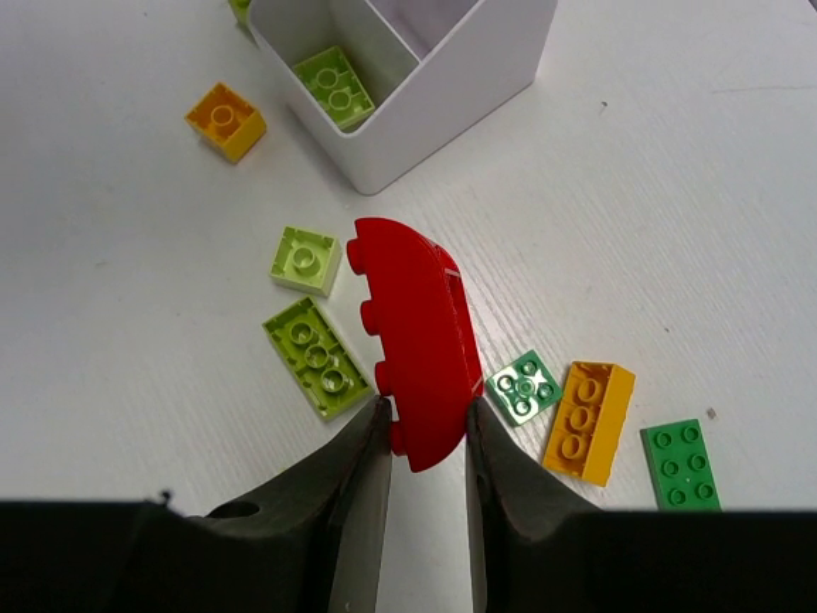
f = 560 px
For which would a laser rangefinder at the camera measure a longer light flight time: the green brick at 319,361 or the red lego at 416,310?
the green brick
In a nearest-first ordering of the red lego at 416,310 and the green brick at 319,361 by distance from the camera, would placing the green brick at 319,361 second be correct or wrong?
correct
